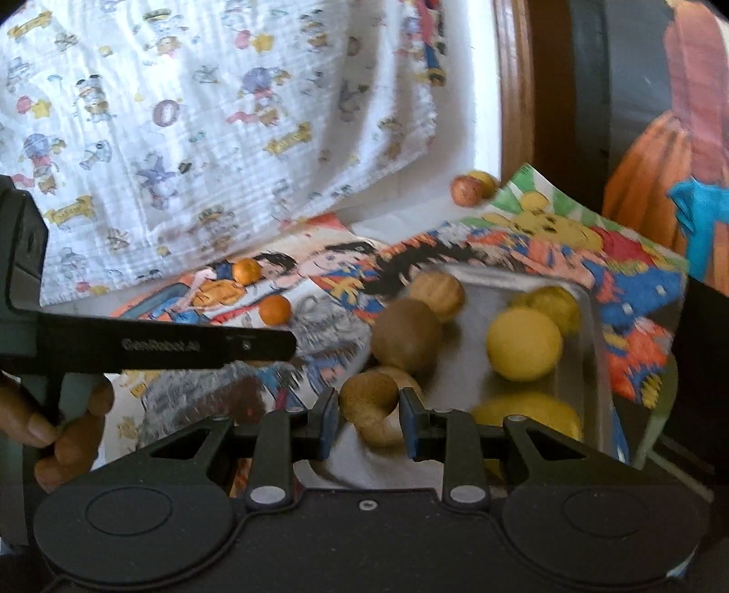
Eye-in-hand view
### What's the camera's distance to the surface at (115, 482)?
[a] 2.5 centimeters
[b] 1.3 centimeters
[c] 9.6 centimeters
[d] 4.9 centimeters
d

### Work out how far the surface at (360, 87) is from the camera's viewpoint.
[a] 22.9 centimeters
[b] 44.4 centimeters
b

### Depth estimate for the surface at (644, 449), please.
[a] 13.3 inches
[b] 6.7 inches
b

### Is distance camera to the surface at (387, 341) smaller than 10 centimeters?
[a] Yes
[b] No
b

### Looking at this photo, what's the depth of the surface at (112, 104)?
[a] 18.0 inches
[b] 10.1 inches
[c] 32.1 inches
b

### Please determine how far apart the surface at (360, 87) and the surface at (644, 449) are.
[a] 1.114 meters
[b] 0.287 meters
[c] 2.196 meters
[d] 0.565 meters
d

